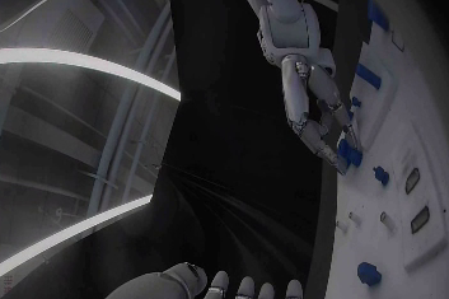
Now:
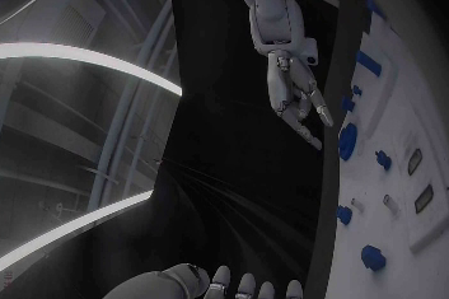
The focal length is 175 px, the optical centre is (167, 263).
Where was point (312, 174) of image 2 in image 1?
[310, 178]
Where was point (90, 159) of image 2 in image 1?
[90, 164]
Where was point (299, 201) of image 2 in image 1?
[298, 205]
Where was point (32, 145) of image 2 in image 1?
[32, 150]
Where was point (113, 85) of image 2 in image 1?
[113, 90]
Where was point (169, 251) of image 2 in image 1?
[169, 256]
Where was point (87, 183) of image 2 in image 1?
[86, 188]
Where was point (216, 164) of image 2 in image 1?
[216, 169]
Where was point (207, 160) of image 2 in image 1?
[207, 166]
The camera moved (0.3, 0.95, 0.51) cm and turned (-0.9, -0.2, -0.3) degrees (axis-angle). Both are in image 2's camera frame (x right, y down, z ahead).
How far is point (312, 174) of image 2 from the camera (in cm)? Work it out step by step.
Same point in image 1: (310, 178)
Lens distortion: too large to triangulate
Depth: about 86.5 cm
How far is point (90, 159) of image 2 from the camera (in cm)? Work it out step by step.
Same point in image 1: (90, 164)
Lens distortion: too large to triangulate
Depth: about 220.8 cm
